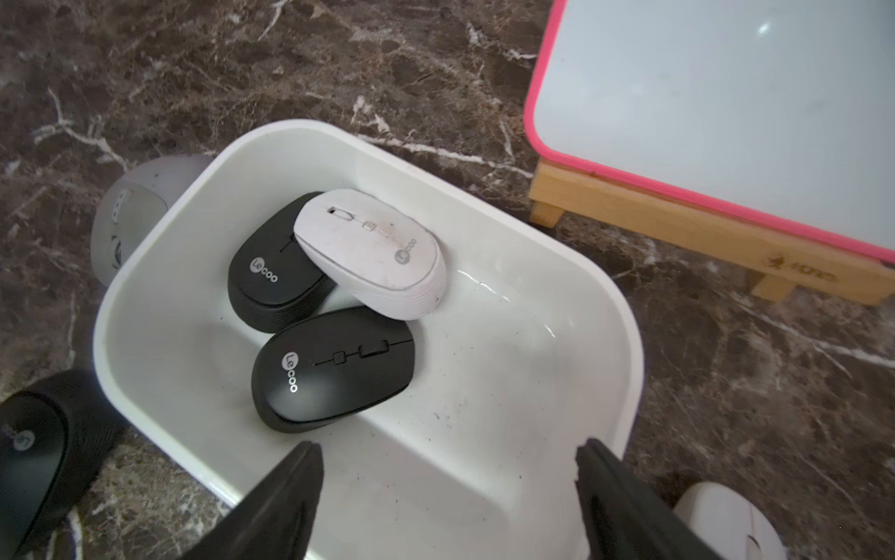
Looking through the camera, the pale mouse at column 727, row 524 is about 162 mm away.
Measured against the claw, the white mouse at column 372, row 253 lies left.
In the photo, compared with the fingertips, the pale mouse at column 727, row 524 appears lower.
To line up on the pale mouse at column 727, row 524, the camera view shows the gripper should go down.
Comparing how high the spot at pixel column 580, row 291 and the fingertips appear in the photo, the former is higher.
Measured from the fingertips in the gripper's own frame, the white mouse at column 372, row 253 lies 43 mm left, 21 mm up and 106 mm forward.
